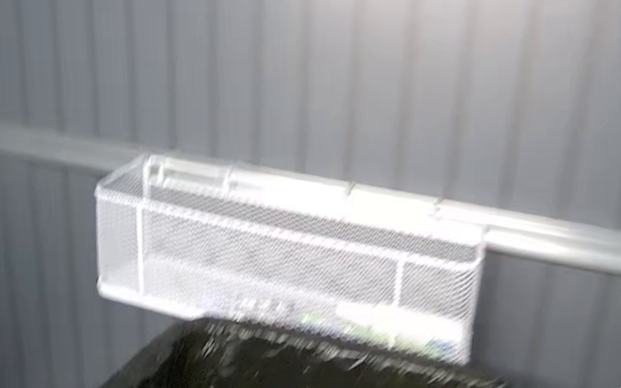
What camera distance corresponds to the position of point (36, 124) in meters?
0.708

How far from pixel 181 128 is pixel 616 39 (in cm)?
48.1

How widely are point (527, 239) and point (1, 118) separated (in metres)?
0.697

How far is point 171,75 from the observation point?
0.612 metres

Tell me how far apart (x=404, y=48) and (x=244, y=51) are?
0.595ft

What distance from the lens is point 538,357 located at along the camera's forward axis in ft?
1.750

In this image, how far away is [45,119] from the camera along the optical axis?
699mm

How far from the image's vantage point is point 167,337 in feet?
1.413

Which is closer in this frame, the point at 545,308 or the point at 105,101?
the point at 545,308

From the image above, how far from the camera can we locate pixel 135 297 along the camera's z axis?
0.541 metres

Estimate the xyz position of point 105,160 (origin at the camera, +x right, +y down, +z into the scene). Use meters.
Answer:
(-0.257, -0.041, 0.661)

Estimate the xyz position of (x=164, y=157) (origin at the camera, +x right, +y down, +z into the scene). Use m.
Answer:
(-0.177, -0.043, 0.633)

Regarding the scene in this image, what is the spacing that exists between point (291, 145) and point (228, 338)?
221 millimetres

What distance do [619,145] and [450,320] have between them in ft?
0.742

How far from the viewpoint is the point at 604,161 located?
463mm

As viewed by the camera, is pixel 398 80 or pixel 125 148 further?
pixel 125 148

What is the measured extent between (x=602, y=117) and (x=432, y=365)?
27.2 centimetres

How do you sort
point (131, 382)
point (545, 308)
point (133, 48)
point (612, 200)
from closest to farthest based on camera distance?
point (131, 382), point (612, 200), point (545, 308), point (133, 48)

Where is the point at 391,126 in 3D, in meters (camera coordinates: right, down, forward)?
(0.088, -0.069, 0.531)

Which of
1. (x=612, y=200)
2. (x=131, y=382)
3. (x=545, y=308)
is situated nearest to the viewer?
(x=131, y=382)

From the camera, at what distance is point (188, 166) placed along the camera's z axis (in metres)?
0.614

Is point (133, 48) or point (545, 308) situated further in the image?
point (133, 48)

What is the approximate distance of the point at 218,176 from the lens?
1.965 ft
